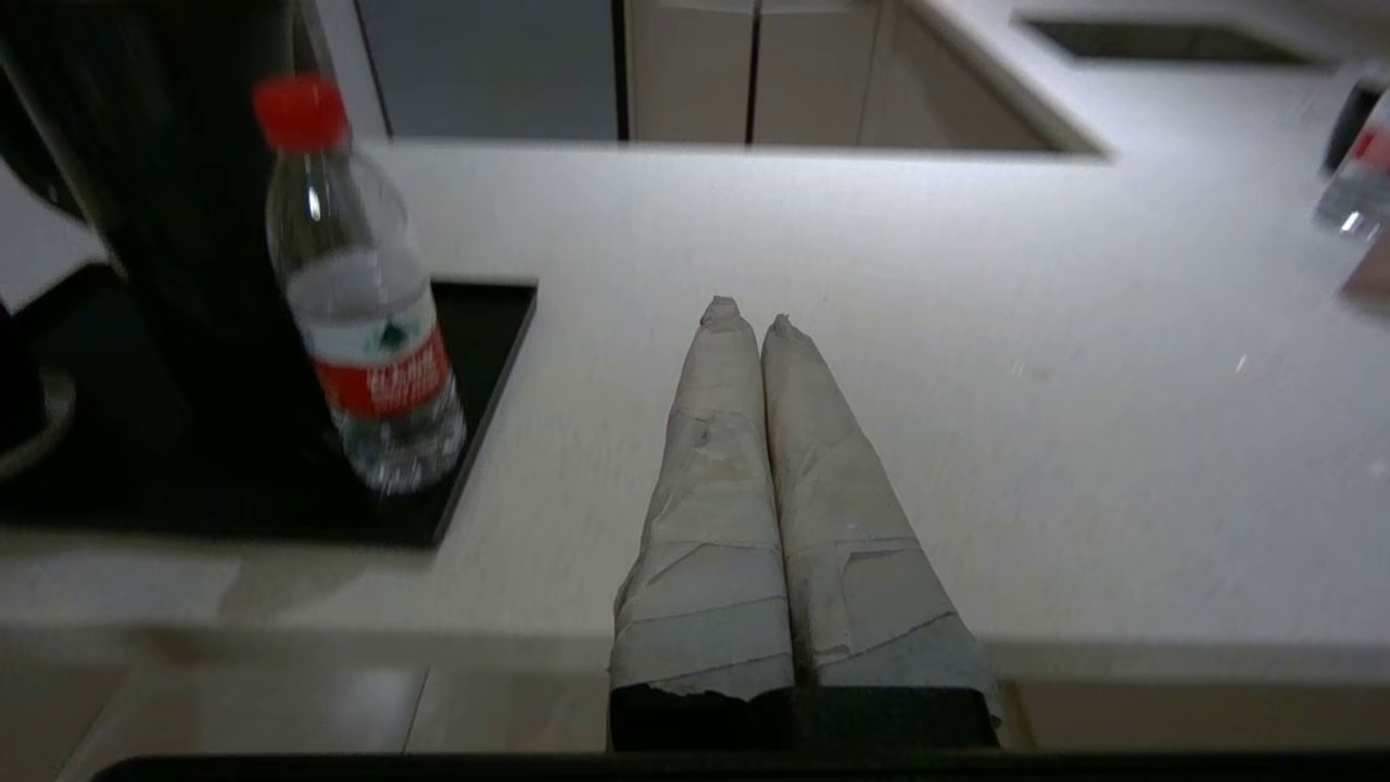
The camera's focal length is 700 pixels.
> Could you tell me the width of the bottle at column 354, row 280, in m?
0.059m
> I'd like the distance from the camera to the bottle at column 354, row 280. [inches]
12.0in
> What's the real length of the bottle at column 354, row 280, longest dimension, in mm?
209mm
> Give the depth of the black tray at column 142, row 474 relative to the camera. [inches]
15.3in
